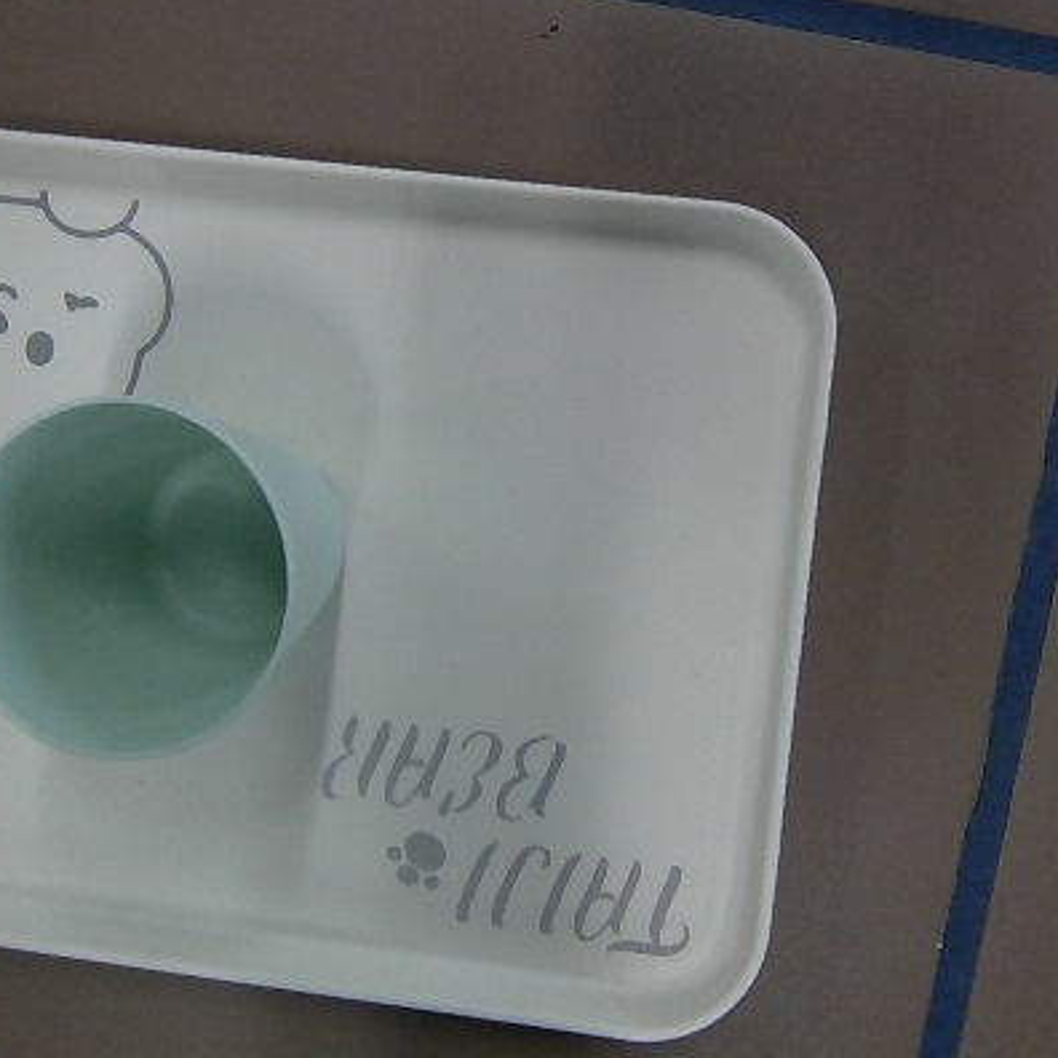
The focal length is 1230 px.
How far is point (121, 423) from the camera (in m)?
0.293
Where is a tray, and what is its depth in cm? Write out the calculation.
Position in the image: (597, 498)
Edges: (206, 975), (290, 161)
Size in the image = sqrt((290 - 206)^2 + (975 - 161)^2) = 818 px
True size: about 22.2 cm
Distance = focal length * true size / size in the image = 1230 * 22.2 / 818 = 33.4 cm
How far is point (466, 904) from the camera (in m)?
0.336
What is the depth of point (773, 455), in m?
0.332
